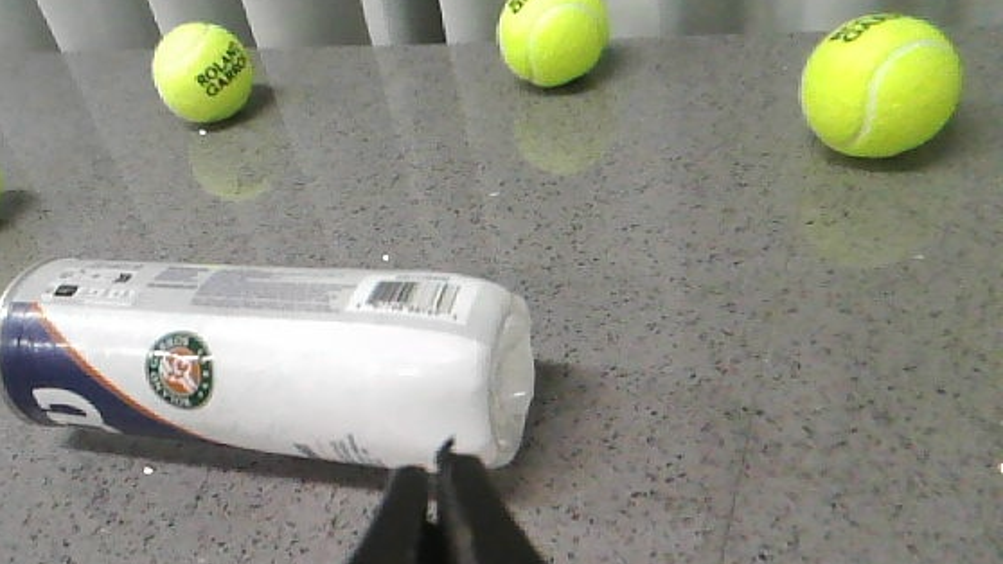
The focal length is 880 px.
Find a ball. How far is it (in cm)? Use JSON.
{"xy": [881, 81], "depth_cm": 40.1}
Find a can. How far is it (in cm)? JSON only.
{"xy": [358, 367], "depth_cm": 29.7}
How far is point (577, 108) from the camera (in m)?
0.545
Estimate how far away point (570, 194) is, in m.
0.470
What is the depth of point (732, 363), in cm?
35.1
